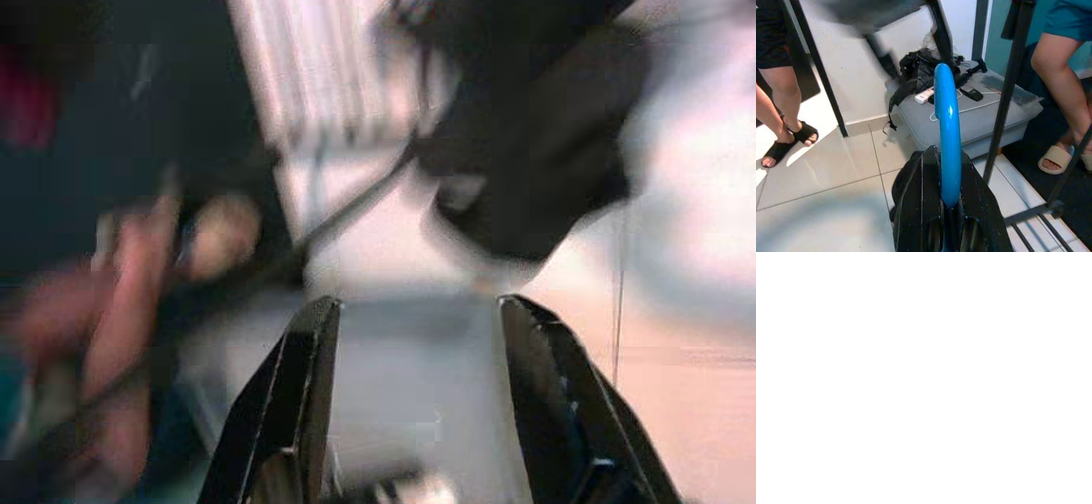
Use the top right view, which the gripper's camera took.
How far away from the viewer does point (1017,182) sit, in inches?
35.8 in.
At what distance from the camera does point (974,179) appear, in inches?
3.1 in.
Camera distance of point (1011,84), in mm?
376 mm.
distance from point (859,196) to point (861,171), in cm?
14.0 cm.
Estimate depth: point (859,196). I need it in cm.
91.5 cm.
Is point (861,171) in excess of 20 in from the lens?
Yes.
